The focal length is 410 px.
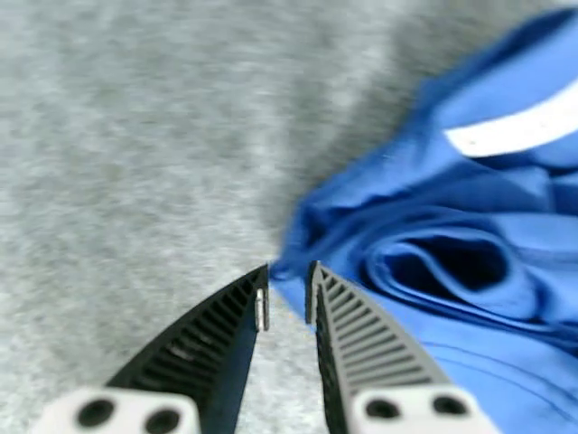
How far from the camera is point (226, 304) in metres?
0.108

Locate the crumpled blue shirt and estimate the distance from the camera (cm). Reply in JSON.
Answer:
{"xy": [452, 234], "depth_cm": 11.9}

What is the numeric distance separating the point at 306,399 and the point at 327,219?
0.081 meters

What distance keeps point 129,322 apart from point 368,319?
103 millimetres

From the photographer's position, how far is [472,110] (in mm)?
113

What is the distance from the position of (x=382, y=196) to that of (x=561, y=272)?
0.054 meters

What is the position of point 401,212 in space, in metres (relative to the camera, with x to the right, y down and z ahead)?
(0.035, -0.002, 0.128)

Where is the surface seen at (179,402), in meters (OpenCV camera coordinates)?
(-0.020, 0.033, 0.074)

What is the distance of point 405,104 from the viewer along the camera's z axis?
14.1 cm

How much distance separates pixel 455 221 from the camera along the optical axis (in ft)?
0.395

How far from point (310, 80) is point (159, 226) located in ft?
0.247

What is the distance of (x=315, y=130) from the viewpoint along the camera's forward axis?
0.468 feet

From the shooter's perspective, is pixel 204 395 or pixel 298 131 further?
pixel 298 131

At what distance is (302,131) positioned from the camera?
0.143 meters

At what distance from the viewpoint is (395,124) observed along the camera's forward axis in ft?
0.467

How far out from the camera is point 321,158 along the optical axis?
0.476 ft

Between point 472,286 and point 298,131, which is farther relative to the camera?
point 298,131

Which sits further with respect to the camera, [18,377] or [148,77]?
[18,377]
